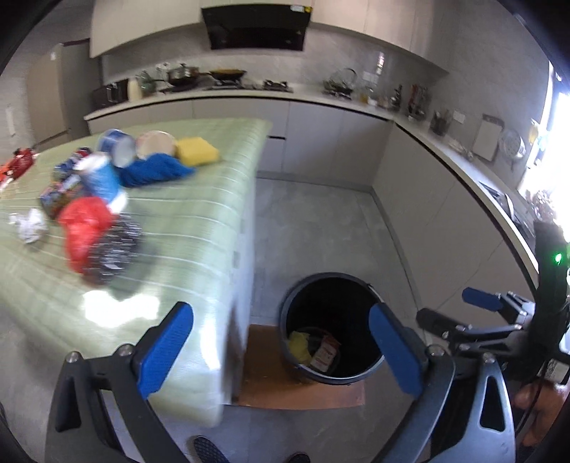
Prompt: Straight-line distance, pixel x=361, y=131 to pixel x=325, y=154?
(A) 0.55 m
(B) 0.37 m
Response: (B) 0.37 m

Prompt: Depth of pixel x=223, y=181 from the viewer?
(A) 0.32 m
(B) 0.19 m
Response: (A) 0.32 m

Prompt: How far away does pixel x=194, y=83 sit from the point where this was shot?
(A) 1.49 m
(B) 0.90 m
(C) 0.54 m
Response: (A) 1.49 m

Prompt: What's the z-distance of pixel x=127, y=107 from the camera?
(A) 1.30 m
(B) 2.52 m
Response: (A) 1.30 m

